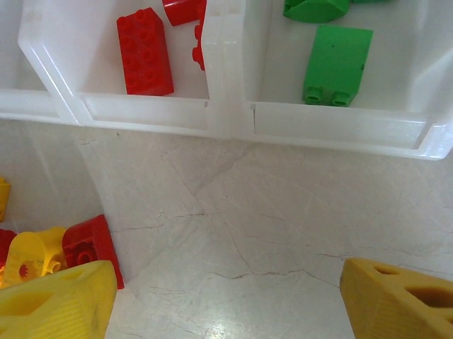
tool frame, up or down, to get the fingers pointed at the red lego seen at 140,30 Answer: up
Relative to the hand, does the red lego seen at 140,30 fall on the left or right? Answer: left
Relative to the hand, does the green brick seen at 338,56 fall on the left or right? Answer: right
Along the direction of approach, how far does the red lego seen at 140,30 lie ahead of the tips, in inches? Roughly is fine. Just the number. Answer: 7
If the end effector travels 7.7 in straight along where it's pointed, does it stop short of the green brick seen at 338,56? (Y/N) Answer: N
